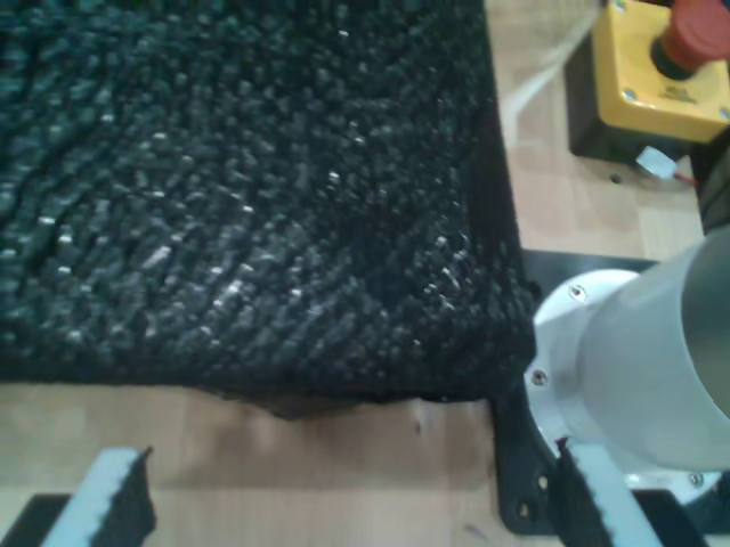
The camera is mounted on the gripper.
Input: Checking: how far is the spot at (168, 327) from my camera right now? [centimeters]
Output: About 23.5 cm from the camera.
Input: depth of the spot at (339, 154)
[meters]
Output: Its depth is about 0.273 m.
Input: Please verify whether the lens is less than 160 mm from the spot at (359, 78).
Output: no
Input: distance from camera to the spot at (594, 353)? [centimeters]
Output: 32.2 cm or so.
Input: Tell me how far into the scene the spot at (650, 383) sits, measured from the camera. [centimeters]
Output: Close to 28.0 cm.
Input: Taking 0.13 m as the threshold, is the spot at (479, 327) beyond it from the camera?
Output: yes
